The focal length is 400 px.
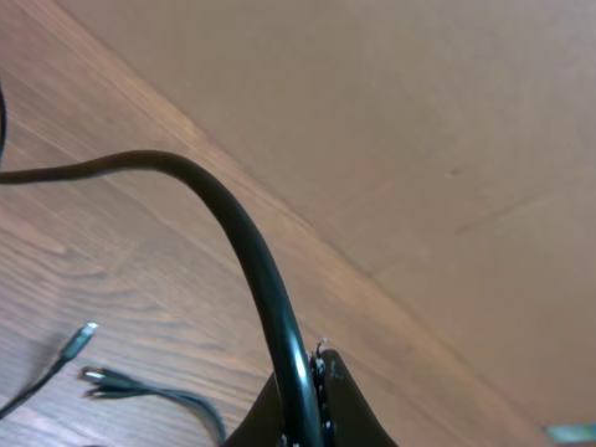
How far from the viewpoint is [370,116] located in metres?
0.504

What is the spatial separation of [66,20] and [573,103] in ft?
1.954

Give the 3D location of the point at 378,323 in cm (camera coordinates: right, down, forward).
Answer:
(13.3, 16.5, 66.1)

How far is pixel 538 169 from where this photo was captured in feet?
1.645

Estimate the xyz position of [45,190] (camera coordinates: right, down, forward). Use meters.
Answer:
(-0.234, -0.030, 0.383)

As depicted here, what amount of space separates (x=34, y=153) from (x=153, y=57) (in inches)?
7.86

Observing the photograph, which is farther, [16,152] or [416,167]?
[416,167]

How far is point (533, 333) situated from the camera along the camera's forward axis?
0.720 meters

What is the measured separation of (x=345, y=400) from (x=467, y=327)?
0.767 metres

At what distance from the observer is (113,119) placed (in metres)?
0.471

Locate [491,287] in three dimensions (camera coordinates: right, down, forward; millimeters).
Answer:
(325, 108, 662)

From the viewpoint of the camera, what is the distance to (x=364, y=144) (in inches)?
20.97

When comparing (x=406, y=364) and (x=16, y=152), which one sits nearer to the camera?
(x=16, y=152)

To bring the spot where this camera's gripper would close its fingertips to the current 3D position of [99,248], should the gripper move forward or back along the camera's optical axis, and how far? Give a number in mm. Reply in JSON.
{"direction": "forward", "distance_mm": 300}

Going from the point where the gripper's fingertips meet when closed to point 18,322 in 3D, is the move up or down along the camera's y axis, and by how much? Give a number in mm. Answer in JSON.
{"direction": "down", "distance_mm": 44}

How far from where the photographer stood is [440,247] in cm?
62.8

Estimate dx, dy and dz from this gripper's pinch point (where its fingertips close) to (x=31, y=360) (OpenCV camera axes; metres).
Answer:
(-0.210, 0.073, 0.225)

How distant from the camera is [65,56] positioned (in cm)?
46.2

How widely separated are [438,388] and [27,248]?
2.156 feet

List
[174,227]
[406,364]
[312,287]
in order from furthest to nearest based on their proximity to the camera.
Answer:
[406,364] → [312,287] → [174,227]

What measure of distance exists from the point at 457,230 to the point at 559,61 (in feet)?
0.860

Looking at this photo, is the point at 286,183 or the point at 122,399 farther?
the point at 286,183

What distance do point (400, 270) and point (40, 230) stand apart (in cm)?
51.5

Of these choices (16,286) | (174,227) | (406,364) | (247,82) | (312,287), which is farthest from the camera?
(406,364)

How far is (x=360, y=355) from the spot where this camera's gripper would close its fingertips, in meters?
0.533

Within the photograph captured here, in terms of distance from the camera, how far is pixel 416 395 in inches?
25.57

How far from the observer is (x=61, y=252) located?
0.370 meters
